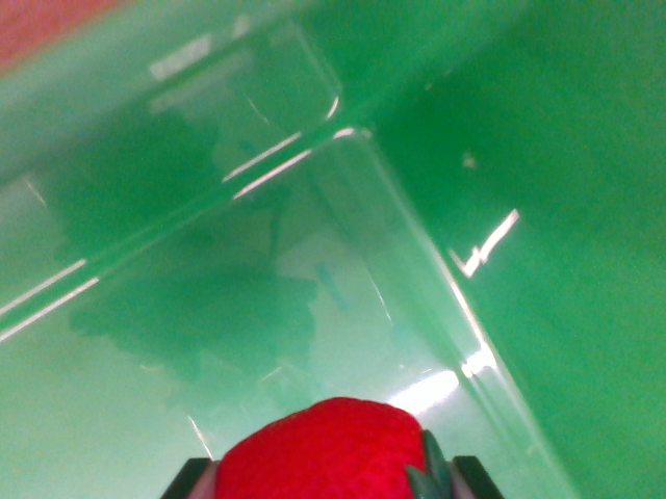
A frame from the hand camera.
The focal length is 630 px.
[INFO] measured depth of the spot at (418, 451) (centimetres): 13.3
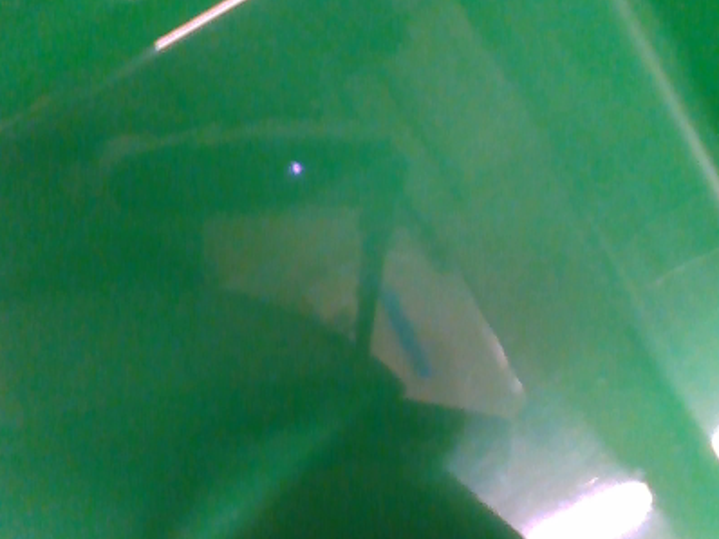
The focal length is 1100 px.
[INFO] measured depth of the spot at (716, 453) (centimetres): 16.2
